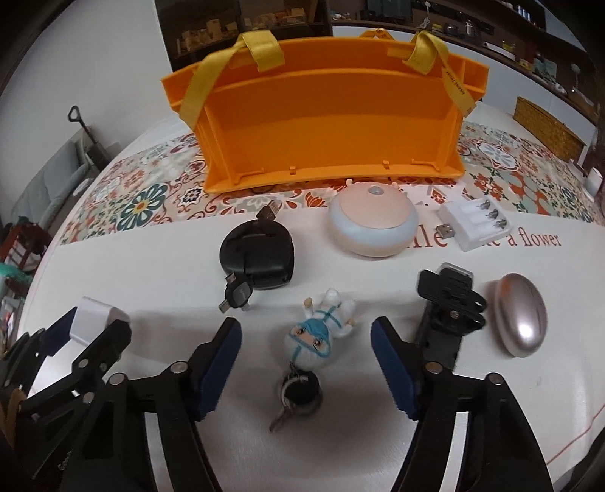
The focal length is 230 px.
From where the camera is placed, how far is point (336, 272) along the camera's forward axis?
169 millimetres

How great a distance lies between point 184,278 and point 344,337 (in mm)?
138

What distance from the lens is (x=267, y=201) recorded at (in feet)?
0.737

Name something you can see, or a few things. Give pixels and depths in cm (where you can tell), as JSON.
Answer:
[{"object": "bench", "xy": [359, 447], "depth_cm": 9.9}, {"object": "black cable reel", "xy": [258, 259]}, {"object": "little doll keychain", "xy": [321, 335], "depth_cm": 11.9}, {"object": "big orange caddy", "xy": [328, 124], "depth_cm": 18.2}]

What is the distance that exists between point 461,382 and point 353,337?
80mm

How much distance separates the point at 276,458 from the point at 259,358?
67 millimetres

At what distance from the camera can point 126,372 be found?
131 mm

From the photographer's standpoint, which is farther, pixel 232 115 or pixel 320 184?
pixel 320 184

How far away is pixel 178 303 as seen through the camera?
0.546 ft

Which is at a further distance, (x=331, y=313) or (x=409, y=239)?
(x=409, y=239)

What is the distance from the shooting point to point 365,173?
21.1cm

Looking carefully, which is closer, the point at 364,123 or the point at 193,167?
the point at 364,123

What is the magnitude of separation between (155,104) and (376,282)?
75.18 inches

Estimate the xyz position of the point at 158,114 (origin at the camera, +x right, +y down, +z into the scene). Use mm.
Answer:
(-1105, -1092, 1228)

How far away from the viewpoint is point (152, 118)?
1234 millimetres

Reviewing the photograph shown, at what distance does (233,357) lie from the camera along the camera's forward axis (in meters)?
0.097

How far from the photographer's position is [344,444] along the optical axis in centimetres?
10.1

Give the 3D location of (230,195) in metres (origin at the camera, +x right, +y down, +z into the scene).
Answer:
(-0.083, -0.072, 0.240)
